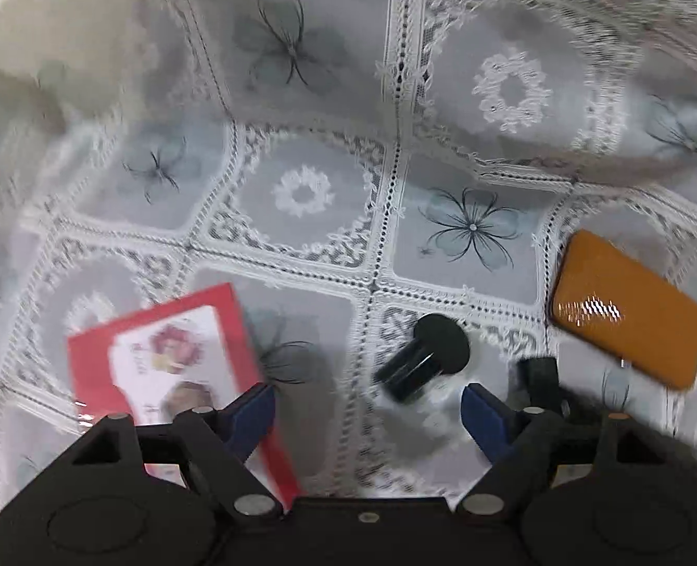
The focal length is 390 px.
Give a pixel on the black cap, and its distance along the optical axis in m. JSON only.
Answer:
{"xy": [427, 356], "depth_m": 0.205}

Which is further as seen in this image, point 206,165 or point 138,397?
point 206,165

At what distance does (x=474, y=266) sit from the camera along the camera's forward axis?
25.9cm

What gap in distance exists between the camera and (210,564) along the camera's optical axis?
0.043 meters

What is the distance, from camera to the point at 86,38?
0.188m

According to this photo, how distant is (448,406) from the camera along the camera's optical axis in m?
0.219

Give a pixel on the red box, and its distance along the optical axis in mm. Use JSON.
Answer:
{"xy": [175, 356], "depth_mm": 162}

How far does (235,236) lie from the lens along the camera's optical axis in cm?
25.3

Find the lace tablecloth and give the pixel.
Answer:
(315,200)

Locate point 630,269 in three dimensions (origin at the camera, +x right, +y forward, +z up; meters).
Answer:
(0.212, 0.238, 0.013)

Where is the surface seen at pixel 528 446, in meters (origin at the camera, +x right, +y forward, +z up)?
(0.039, 0.073, -0.036)

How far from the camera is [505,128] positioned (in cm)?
19.2

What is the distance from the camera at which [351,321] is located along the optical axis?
0.785 feet

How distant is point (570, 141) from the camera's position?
0.190 metres

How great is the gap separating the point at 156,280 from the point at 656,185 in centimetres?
34.9

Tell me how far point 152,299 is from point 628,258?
0.343 m

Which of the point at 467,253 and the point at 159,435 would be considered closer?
the point at 159,435

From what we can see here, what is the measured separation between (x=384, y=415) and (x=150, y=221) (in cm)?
20.9

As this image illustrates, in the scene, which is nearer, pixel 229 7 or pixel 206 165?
pixel 229 7

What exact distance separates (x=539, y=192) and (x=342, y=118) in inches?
5.55
